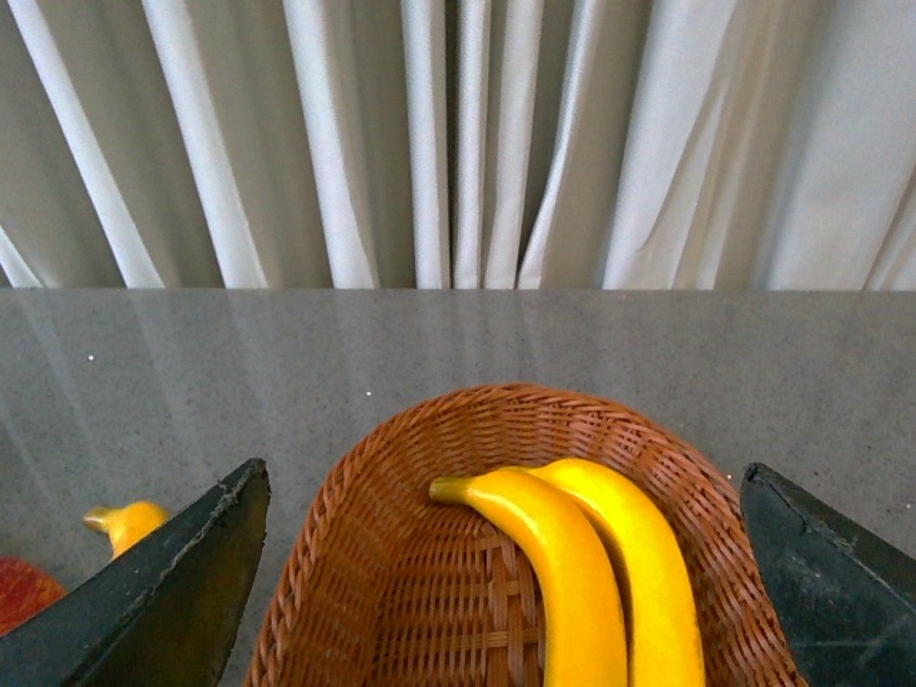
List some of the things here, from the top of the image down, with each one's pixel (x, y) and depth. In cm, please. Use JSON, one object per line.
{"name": "white curtain", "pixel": [146, 143], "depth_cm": 62.1}
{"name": "yellow banana", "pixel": [125, 527], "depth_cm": 34.3}
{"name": "brown wicker basket", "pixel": [381, 583], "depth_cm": 32.6}
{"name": "yellow banana", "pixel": [584, 626], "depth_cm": 26.3}
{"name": "yellow banana", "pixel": [663, 633], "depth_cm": 26.2}

